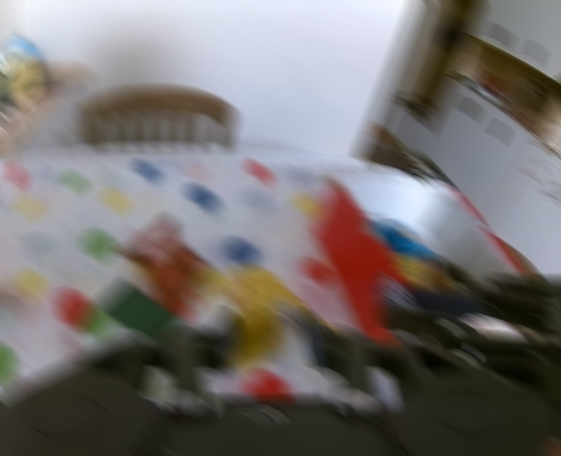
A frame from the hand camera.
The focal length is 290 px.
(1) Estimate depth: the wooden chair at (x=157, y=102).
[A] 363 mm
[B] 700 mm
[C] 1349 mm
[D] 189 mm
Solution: B
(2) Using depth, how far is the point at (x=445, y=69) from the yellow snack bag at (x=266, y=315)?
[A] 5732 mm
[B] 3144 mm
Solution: B
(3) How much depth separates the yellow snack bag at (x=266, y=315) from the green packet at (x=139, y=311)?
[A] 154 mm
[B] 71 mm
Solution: A
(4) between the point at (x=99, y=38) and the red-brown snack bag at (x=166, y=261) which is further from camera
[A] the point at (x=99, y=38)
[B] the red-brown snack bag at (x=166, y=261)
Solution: A
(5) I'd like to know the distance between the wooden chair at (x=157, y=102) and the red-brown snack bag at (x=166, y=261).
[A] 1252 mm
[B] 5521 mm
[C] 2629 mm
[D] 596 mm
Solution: D
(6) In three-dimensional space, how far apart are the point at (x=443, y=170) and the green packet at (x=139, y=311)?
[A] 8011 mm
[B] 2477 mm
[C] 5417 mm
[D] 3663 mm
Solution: B
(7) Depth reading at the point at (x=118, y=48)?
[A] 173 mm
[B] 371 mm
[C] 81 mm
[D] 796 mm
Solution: D
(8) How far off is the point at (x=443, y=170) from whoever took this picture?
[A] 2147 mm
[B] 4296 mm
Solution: A
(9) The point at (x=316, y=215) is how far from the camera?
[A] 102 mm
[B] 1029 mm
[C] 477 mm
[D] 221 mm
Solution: C
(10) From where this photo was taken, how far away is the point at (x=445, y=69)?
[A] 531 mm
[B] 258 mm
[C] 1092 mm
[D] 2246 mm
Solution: D
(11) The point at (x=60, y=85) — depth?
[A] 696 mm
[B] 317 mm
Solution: A
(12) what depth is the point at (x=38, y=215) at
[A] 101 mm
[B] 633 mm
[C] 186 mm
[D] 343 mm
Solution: D
